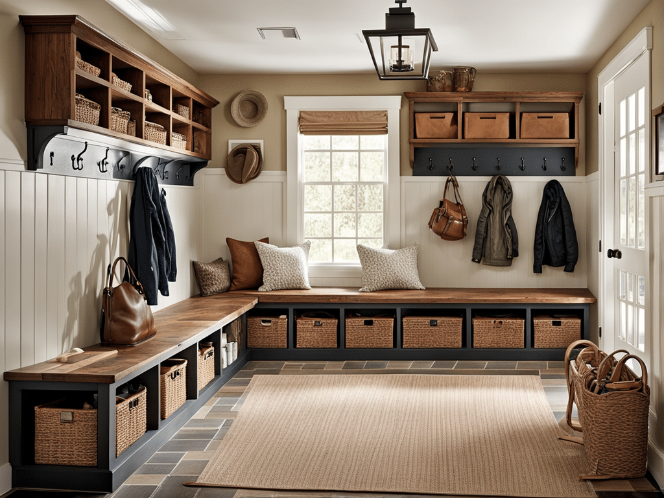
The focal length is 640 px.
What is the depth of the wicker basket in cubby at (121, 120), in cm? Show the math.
Edges: (120, 108), (120, 132)
True size ≈ 15.2 cm
Apparent size = 132 - 108 = 24 px
Depth = focal length · true size / apparent size = 640 · 15.2 / 24 = 405.3 cm
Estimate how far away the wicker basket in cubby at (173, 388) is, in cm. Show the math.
Edges: (169, 358), (167, 417)
True size ≈ 35.5 cm
Apparent size = √((169 - 167)² + (417 - 358)²) = 59 px
Depth = focal length · true size / apparent size = 640 · 35.5 / 59 = 385.1 cm
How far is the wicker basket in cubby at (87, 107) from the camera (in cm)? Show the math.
Edges: (81, 94), (81, 122)
True size ≈ 15.2 cm
Apparent size = 122 - 94 = 28 px
Depth = focal length · true size / apparent size = 640 · 15.2 / 28 = 347.4 cm
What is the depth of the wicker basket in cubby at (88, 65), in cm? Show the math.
Edges: (75, 57), (99, 76)
True size ≈ 16.8 cm
Apparent size = √((99 - 75)² + (76 - 57)²) = 31 px
Depth = focal length · true size / apparent size = 640 · 16.8 / 31 = 346.8 cm
